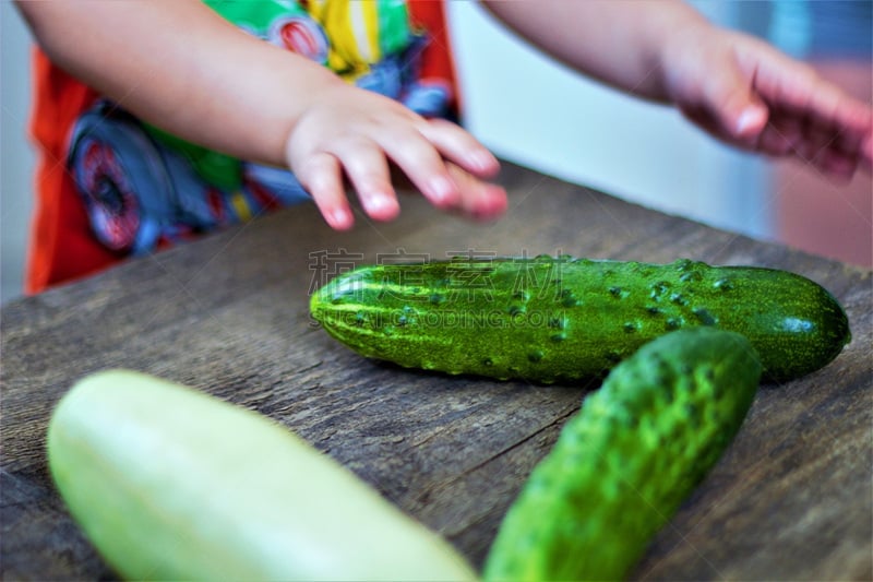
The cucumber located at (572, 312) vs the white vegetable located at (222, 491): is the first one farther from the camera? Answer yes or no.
Yes.
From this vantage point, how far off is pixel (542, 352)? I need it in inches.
About 15.4 inches.
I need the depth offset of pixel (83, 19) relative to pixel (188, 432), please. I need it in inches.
About 4.9 inches.
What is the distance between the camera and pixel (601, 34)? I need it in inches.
About 20.0 inches.
